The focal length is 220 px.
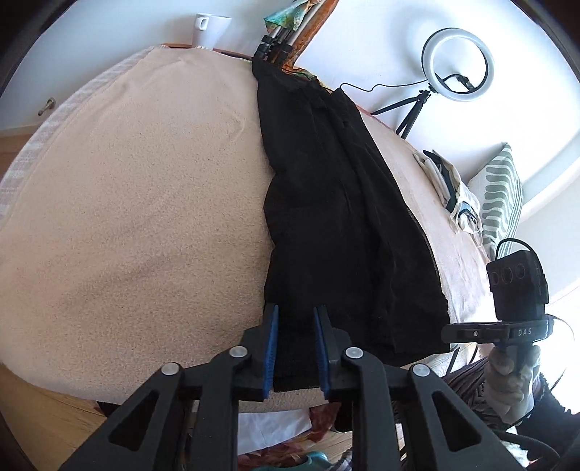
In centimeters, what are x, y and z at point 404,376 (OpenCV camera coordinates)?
(4.1, 4.7, 6.5)

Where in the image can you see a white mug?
[210,27]

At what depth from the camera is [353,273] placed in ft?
0.552

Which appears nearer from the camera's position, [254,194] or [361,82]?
[254,194]

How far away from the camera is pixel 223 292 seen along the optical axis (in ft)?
0.403

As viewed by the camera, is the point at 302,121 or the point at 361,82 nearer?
the point at 302,121

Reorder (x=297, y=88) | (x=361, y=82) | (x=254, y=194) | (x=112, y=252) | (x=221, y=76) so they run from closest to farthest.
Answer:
(x=112, y=252)
(x=254, y=194)
(x=221, y=76)
(x=297, y=88)
(x=361, y=82)

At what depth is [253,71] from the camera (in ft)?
1.002

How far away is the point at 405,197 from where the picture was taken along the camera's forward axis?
0.319m

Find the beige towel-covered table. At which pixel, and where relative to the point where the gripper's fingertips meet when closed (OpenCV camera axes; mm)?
(145, 202), offset (-97, -66, -9)

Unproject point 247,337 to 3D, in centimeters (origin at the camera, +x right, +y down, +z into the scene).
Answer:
(-1.9, 3.6, 8.5)

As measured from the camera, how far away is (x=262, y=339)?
0.274 feet

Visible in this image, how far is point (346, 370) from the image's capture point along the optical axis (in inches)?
2.76

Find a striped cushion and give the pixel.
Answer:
(503, 195)

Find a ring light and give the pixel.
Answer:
[458,65]

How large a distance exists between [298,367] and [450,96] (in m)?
0.756

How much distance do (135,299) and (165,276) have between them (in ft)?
0.074

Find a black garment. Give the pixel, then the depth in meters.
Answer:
(336, 202), 0.195 meters

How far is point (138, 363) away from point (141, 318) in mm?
25

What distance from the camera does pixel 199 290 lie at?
116 millimetres

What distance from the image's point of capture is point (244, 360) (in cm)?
7.0

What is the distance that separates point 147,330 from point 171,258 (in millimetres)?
44
